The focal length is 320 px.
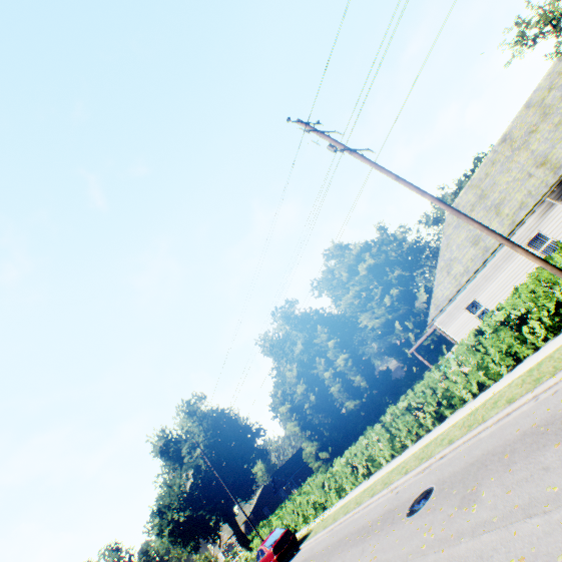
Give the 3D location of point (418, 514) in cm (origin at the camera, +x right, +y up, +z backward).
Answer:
(359, -613, -833)

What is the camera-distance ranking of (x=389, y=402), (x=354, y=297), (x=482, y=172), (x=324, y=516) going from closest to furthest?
(x=324, y=516), (x=482, y=172), (x=389, y=402), (x=354, y=297)

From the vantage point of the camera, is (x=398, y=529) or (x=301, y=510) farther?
(x=301, y=510)

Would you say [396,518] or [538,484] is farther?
[396,518]

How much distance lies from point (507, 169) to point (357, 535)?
20965 mm

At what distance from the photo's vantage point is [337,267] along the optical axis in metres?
57.0

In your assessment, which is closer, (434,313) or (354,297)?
(434,313)

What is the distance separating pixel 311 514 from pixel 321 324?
44.4 m

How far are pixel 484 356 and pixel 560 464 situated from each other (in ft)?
23.7

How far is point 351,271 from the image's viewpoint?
55.0 m

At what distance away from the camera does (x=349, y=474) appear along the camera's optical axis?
61.3 feet

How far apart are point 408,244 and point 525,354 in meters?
44.6

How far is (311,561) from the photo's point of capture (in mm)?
13932

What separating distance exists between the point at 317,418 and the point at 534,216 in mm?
34870

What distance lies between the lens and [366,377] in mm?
48559

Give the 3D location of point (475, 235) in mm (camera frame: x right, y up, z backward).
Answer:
(12273, 2792, -20711)

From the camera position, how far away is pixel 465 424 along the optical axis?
10.8m

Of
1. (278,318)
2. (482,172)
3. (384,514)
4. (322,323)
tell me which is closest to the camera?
(384,514)

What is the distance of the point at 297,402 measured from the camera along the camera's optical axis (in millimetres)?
61802

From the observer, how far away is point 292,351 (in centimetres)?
6390

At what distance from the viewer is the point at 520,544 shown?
452cm

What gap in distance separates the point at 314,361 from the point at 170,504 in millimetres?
30626

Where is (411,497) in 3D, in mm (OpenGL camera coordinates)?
(4037, -6726, -9862)
